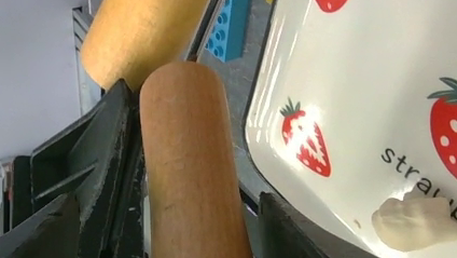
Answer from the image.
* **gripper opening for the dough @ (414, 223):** 4.6 cm
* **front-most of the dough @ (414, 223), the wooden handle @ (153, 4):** The wooden handle
